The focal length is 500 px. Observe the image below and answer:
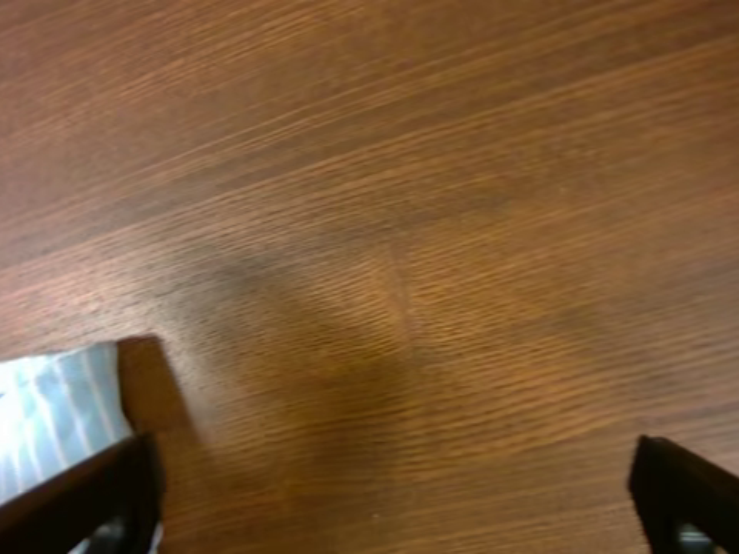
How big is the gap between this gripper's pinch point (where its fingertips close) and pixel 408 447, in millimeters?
129

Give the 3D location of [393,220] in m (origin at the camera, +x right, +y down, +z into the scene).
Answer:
(0.011, -0.025, 0.220)

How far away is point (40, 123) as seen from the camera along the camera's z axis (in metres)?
0.265

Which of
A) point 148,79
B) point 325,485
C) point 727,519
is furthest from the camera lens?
point 148,79

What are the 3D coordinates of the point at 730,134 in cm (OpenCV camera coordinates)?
(14.4, -5.7, 18.7)

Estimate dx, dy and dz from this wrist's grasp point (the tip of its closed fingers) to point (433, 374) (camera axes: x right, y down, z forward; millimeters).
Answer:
(21, 8, 120)

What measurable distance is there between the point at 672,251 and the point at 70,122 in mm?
289

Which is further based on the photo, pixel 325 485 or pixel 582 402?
pixel 325 485

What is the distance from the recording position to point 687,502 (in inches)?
2.91

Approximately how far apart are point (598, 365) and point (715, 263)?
2.41 inches

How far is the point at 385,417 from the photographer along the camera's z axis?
0.219 meters

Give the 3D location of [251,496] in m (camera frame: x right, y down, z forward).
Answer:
(-0.054, 0.101, 0.234)

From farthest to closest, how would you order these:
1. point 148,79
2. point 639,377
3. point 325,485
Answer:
1. point 148,79
2. point 325,485
3. point 639,377

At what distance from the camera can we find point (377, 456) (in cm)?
22.0

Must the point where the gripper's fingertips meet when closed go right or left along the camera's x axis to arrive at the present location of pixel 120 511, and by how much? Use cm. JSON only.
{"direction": "left", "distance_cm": 4.7}

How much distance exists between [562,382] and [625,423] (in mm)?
30

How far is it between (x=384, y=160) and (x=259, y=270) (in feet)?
0.249

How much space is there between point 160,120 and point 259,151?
0.178 feet

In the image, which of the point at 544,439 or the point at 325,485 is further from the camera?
the point at 325,485

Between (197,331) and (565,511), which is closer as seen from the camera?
(565,511)

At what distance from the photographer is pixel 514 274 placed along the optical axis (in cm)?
20.7

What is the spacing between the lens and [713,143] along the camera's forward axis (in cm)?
18.8

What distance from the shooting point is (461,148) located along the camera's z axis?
0.213m

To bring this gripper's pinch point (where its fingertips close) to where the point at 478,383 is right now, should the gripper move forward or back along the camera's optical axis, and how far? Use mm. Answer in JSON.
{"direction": "forward", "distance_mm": 115}

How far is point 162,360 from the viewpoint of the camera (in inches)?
9.70

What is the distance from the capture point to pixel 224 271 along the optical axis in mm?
239

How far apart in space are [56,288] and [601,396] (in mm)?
263
